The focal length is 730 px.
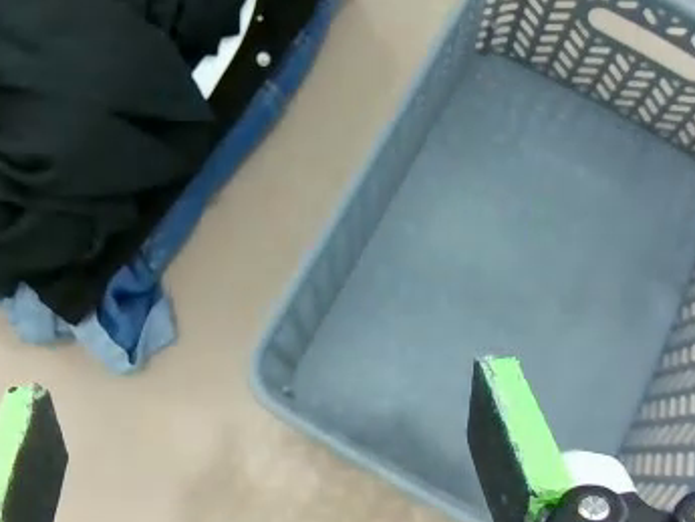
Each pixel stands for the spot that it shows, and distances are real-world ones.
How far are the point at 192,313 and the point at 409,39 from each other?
24.2 centimetres

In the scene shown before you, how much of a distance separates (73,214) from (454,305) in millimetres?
231

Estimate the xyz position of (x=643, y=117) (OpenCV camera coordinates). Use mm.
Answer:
(207, -96, 475)

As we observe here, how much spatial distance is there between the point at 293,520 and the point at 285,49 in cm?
28.6

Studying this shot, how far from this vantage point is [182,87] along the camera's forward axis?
1.201 feet

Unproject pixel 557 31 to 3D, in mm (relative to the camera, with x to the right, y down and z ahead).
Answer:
(137, -146, 446)

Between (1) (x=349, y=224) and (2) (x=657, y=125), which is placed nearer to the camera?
(1) (x=349, y=224)

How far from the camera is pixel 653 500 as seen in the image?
345 millimetres

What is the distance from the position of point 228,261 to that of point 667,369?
28.2 centimetres

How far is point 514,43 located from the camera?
0.477 meters

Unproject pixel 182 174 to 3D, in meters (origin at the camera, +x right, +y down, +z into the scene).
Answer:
(-0.090, -0.047, 0.390)

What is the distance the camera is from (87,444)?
42.4 centimetres

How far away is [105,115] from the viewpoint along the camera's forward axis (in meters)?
0.341

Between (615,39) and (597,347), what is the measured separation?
0.193 meters

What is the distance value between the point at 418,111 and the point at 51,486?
0.303 m

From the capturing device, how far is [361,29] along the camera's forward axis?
0.503m

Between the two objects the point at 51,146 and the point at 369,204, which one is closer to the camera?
the point at 51,146

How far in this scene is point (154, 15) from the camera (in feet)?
1.198

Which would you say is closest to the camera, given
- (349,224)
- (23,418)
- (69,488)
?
(23,418)

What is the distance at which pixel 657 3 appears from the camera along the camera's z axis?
38.1 centimetres

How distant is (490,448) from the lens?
127 millimetres

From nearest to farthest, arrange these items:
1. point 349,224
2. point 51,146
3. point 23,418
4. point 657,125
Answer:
point 23,418
point 51,146
point 349,224
point 657,125

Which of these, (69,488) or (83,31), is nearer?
(83,31)
